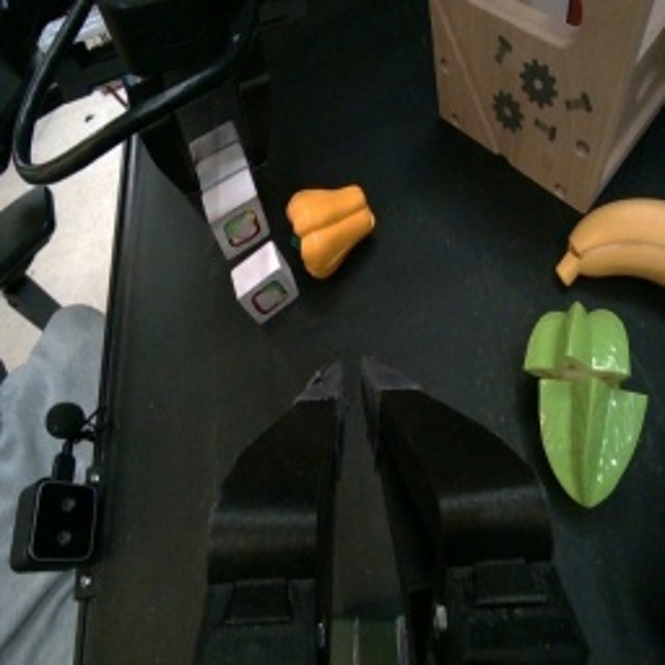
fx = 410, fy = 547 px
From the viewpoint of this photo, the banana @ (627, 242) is 22.5cm away.
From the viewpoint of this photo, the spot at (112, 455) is 32.6cm away.
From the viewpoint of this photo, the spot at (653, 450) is 20.5cm away.
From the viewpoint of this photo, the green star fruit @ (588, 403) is 19.6cm away.
